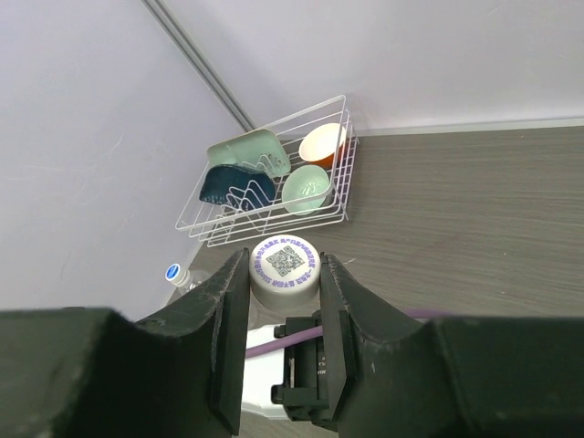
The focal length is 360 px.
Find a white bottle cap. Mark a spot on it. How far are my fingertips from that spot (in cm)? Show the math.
Where the fingertips would meet: pixel (286, 261), depth ~ 14.9 cm
White bottle cap: pixel (285, 262), depth ~ 14.1 cm
Forward = object depth - fingertip depth = 14.1 - 14.9 = -0.8 cm
Right of the fingertips ~ 0.0 cm
Down from the fingertips ~ -0.1 cm
Distance = sqrt(forward**2 + right**2 + down**2) = sqrt((-0.8)**2 + 0.0**2 + (-0.1)**2) = 0.8 cm
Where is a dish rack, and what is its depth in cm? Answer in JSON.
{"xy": [250, 223], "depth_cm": 87.1}
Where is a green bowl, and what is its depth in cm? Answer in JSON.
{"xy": [308, 182], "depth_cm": 74.3}
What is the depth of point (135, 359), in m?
0.038
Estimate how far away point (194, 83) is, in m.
0.941
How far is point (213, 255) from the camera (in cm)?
87.7
